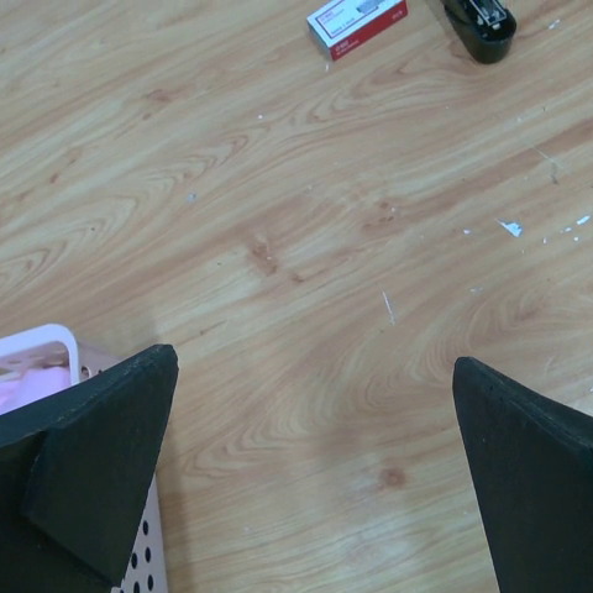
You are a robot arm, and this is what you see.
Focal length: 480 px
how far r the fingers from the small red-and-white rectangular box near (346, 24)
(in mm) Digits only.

315

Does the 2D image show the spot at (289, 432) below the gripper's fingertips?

yes

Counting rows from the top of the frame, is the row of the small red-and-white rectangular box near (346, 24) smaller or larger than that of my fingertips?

smaller

